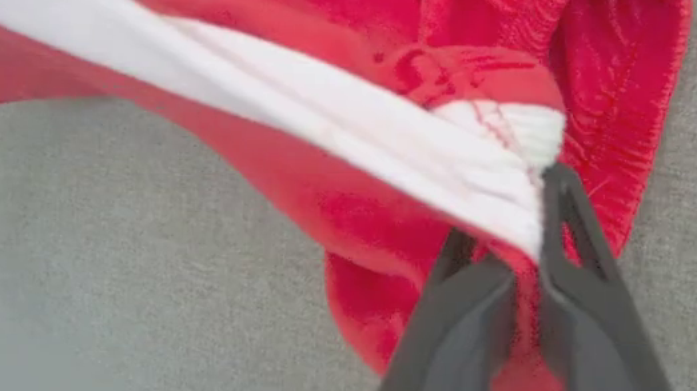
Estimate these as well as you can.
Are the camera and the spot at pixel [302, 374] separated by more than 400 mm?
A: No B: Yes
A: No
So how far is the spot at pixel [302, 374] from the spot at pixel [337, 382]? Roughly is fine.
17 mm
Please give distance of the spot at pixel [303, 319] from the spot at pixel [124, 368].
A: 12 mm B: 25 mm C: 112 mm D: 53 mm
C: 112 mm
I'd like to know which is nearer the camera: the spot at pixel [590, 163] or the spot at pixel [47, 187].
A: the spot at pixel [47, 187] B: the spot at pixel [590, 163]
B: the spot at pixel [590, 163]
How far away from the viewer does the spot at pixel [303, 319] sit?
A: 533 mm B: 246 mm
B: 246 mm
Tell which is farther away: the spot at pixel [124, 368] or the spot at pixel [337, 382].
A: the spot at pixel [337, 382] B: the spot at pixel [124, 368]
B: the spot at pixel [124, 368]
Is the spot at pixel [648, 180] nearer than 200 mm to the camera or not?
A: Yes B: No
A: Yes
